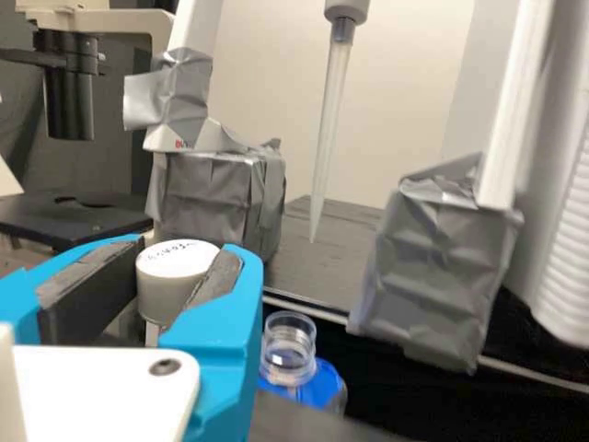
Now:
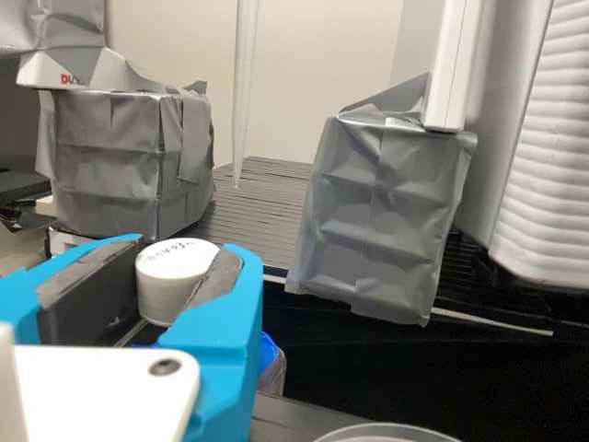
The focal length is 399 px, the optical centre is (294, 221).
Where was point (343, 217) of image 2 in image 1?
[402, 272]
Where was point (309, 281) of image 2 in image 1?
[368, 324]
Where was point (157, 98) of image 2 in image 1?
[250, 163]
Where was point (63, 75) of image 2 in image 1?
[177, 141]
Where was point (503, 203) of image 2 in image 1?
[546, 271]
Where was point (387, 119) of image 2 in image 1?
[444, 194]
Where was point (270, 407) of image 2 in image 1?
[341, 429]
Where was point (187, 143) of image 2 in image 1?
[266, 195]
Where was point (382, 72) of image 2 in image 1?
[436, 123]
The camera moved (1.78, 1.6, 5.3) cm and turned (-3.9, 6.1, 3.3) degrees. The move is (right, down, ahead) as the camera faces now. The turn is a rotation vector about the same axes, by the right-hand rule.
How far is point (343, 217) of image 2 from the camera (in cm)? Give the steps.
In image 1: (402, 272)
Lens distortion: small
With the camera's turn undone = (402, 272) rotated by (3.9, -6.1, -3.3) degrees = (359, 239)
Parallax in y = 239 − 217 = 22 px
Pixels from centre = 239 − 221 = 18 px
Depth = (focal length × move down − pixels from centre × move ahead) ÷ parallax = (399 × 1.6 − 18 × 5.3) ÷ 22 = (638.4 − 95.4) ÷ 22 = 543 ÷ 22 = 24.7 cm
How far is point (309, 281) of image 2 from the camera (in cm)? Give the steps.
In image 1: (368, 324)
Lens distortion: small
With the camera's turn undone = (368, 324) rotated by (3.9, -6.1, -3.3) degrees = (329, 291)
Parallax in x = 329 − 309 = 20 px
Pixels from centre = 329 − 294 = 35 px
Depth = (focal length × move right − pixels from centre × move ahead) ÷ parallax = (399 × 1.78 − 35 × 5.3) ÷ 20 = (710.22 − 185.5) ÷ 20 = 524.72 ÷ 20 = 26.2 cm
